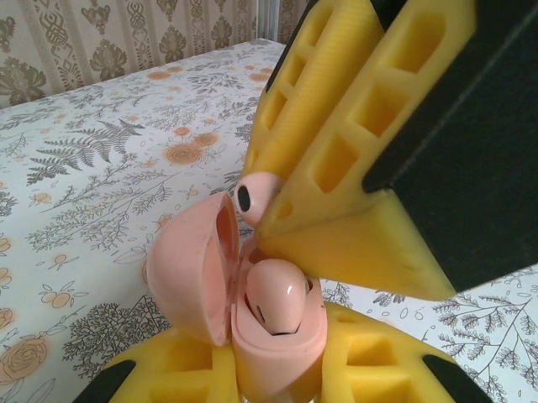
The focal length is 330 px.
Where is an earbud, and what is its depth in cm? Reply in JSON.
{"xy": [277, 285], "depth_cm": 6.5}
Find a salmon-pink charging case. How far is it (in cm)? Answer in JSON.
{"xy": [197, 269], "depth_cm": 6.1}
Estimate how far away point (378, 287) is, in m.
0.069
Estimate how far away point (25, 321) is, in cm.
22.8
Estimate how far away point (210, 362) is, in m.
0.067
